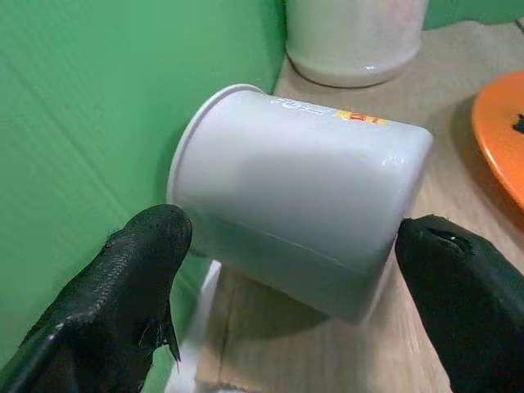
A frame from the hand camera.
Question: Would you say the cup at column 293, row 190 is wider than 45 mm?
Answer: Yes

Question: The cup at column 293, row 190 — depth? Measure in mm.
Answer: 109 mm

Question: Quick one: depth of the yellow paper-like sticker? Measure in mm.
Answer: 119 mm

